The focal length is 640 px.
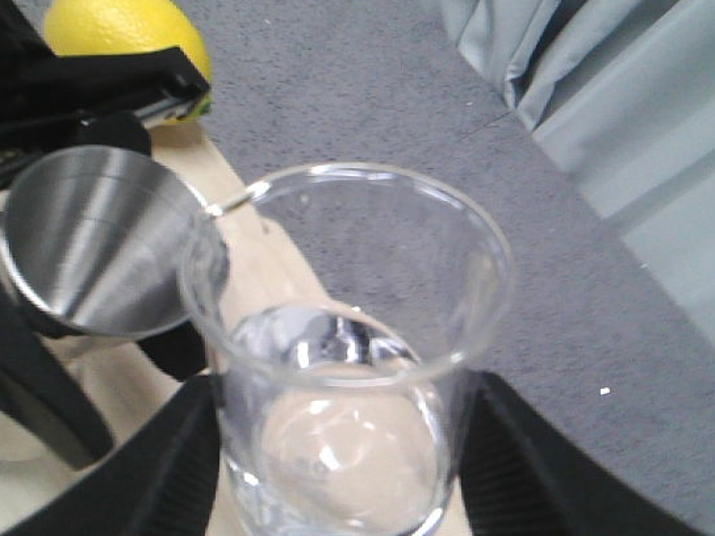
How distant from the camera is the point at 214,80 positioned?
418 mm

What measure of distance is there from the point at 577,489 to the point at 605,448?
39.5 centimetres

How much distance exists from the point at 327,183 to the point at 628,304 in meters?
0.493

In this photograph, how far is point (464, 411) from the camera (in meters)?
0.107

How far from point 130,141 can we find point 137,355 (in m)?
0.139

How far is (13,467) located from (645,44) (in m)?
0.504

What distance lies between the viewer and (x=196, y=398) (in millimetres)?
103

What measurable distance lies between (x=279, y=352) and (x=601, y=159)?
51.8cm

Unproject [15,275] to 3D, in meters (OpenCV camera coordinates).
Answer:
(-0.067, 0.001, 0.126)

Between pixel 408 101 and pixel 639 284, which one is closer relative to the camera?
pixel 408 101

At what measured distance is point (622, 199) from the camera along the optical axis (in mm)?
592

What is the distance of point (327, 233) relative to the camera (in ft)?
0.366

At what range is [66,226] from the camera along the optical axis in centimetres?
13.9

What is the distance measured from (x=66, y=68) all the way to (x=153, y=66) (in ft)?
0.125

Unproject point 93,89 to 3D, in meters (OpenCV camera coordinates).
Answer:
(-0.073, -0.049, 0.176)

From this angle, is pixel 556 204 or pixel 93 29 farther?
pixel 556 204

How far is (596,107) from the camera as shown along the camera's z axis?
550mm

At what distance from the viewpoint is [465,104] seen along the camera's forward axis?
1.868 ft

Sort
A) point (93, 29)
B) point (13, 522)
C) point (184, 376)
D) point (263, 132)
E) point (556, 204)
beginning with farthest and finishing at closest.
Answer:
point (556, 204) > point (263, 132) > point (93, 29) > point (13, 522) > point (184, 376)

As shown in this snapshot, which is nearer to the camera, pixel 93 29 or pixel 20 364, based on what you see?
pixel 20 364

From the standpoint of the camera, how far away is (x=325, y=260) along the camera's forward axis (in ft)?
0.368

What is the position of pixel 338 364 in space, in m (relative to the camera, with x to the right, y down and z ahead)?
(-0.004, 0.020, 0.134)

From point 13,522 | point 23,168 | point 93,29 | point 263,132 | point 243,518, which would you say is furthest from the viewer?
point 263,132
